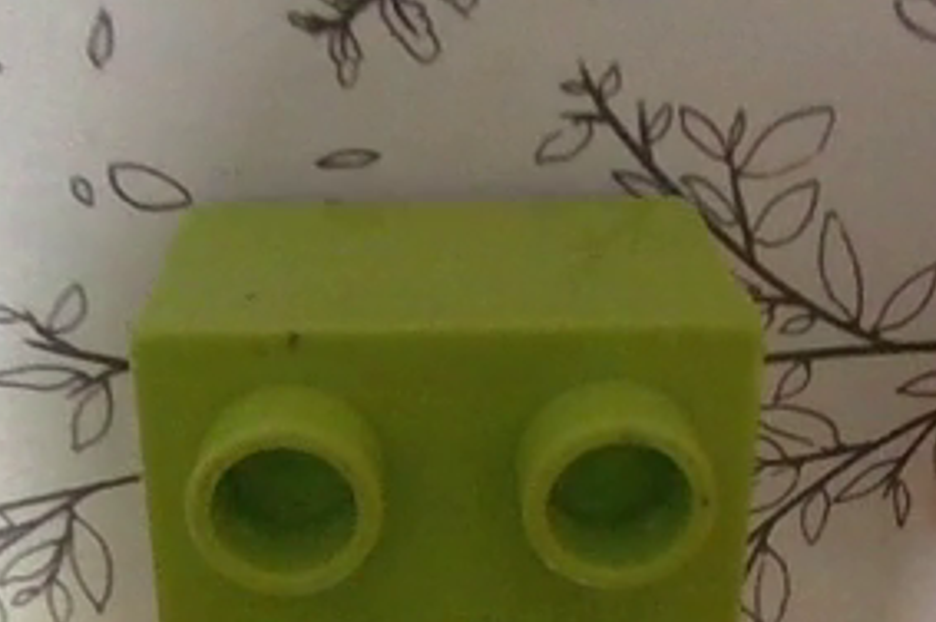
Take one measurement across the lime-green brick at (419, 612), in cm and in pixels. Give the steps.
Physical size ≈ 3.1 cm
Endpoints: (163, 612), (732, 612)
Size in pixels = 732 - 163 = 569 px
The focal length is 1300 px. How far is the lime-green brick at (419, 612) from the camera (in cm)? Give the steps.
Depth = focal length * physical size / size in pixels = 1300 * 3.1 / 569 = 7.1 cm
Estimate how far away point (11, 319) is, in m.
0.084
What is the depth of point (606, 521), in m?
0.069
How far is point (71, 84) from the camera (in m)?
0.079
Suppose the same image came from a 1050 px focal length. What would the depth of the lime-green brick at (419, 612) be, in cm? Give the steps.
Depth = focal length * physical size / size in pixels = 1050 * 3.1 / 569 = 5.7 cm
